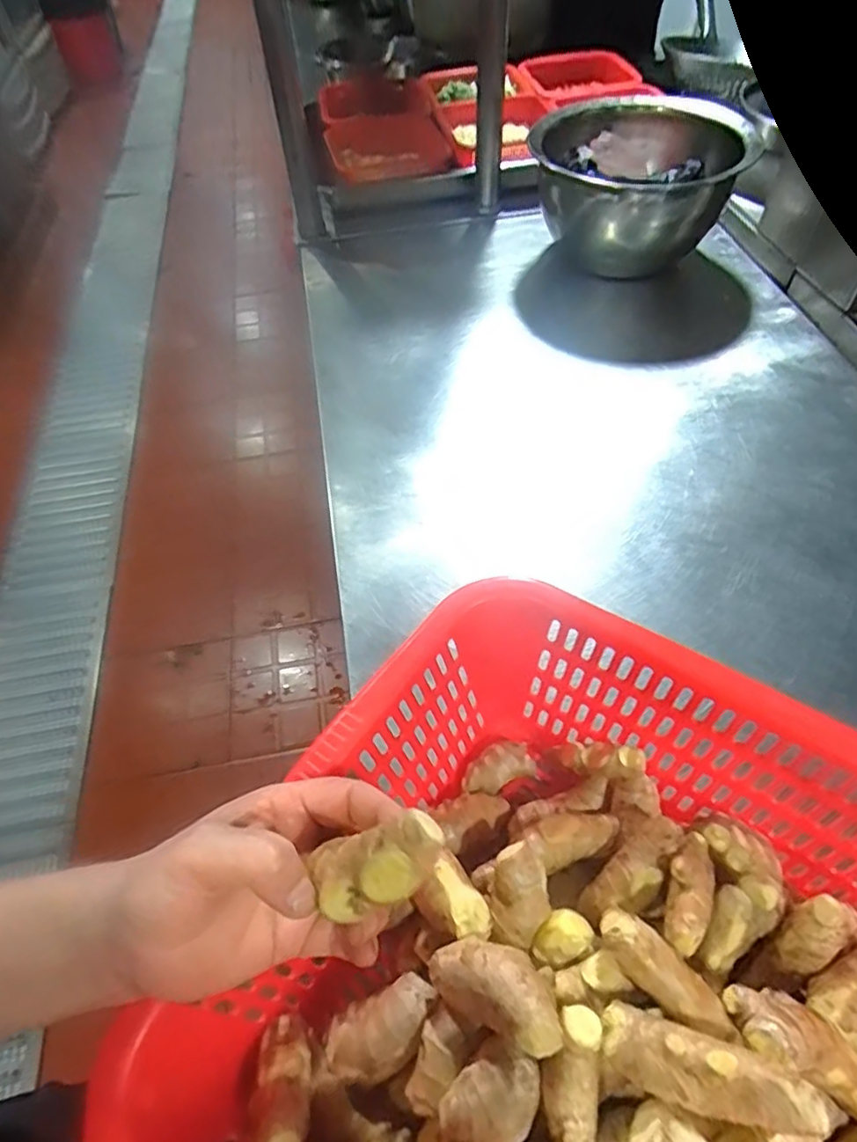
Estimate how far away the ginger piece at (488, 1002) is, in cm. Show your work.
Endpoints: (429, 961), (563, 1041)
Physical span: about 7.9 cm
Span in pixels = sqrt((563 - 429)^2 + (1041 - 961)^2) = 156 px
Focal length: about 610 px
Distance from the camera = focal length * physical span / span in pixels = 610 * 7.9 / 156 = 30.9 cm
